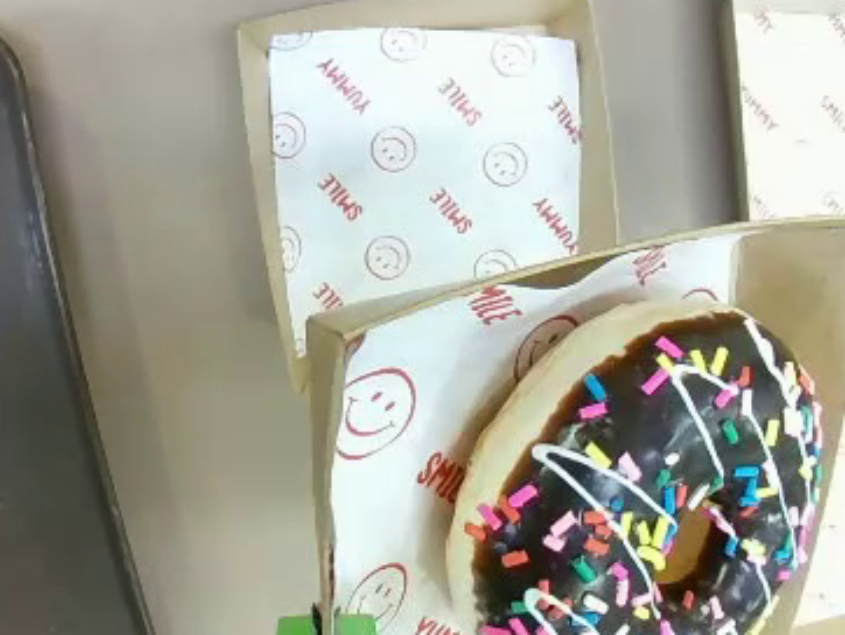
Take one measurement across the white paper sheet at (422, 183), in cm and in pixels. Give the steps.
Actual size ≈ 12.1 cm
Edges: (278, 193), (577, 174)
Size in the image = sqrt((577 - 278)^2 + (193 - 174)^2) = 300 px
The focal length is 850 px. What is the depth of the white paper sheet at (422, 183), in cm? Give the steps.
Distance from the camera = focal length * actual size / size in the image = 850 * 12.1 / 300 = 34.3 cm
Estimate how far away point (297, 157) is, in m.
0.32
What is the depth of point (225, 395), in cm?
35.5
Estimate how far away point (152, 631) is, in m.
0.39
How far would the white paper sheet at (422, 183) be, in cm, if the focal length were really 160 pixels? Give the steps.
Distance from the camera = focal length * actual size / size in the image = 160 * 12.1 / 300 = 6.5 cm
